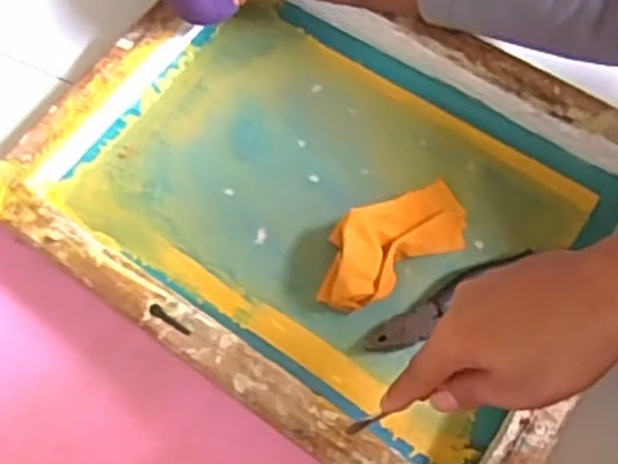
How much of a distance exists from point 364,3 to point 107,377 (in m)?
0.361

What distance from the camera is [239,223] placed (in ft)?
2.104

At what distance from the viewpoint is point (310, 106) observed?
2.255 ft

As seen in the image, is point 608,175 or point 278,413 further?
point 608,175

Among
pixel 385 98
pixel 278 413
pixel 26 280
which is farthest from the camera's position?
pixel 385 98

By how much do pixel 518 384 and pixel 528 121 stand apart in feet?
1.009

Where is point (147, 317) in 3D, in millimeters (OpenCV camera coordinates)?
(-115, 61, 567)

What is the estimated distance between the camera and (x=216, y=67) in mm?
699

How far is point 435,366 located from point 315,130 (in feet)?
0.901

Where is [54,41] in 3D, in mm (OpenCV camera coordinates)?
(-228, -170, 707)

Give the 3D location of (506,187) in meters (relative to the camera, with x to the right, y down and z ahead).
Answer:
(0.159, -0.036, 0.650)

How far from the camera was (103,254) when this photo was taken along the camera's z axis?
584mm

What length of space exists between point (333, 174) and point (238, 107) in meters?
0.104

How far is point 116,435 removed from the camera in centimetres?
56.1

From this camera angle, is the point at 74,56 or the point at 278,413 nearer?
the point at 278,413

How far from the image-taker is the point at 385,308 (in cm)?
60.8

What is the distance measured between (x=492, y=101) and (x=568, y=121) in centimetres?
6.6

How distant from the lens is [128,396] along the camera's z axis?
1.880ft

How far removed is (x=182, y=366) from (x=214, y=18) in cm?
28.6

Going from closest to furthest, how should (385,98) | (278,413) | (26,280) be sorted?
(278,413) → (26,280) → (385,98)

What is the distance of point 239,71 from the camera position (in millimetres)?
699

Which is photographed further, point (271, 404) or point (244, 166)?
point (244, 166)

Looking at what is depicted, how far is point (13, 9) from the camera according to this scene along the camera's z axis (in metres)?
0.719
